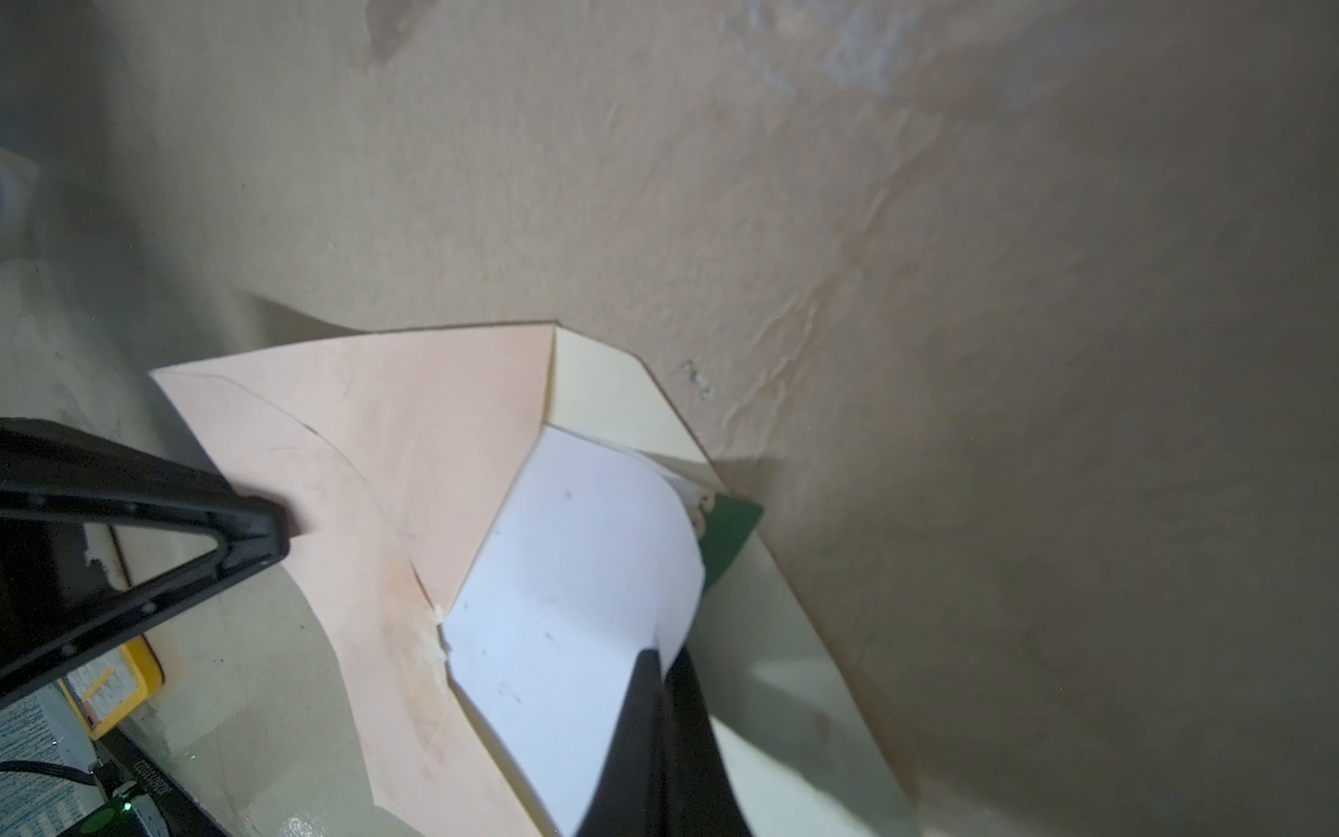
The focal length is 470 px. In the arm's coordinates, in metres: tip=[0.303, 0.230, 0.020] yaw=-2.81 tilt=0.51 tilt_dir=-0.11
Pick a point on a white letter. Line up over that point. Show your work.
White letter: pixel (579, 579)
Spot straight below the gripper: (663, 670)
Error right in the picture ≈ -0.019 m
Error up in the picture ≈ 0.015 m
Picture right, in the arm's axes = (cos(yaw), sin(yaw)) = (cos(-2.81), sin(-2.81)) = (-0.946, -0.326)
Picture up, in the arm's axes = (-sin(yaw), cos(yaw)) = (0.326, -0.946)
Move = error right * picture right + error up * picture up = -0.019 * (-0.946, -0.326) + 0.015 * (0.326, -0.946) = (0.023, -0.008) m
Target = tip + move = (0.303, 0.230) + (0.023, -0.008) = (0.326, 0.222) m
Length of the move = sqrt(0.023^2 + (-0.008)^2) = 0.024 m
Lined up before moving (within 0.02 m)? 0.024 >= 0.02, so no
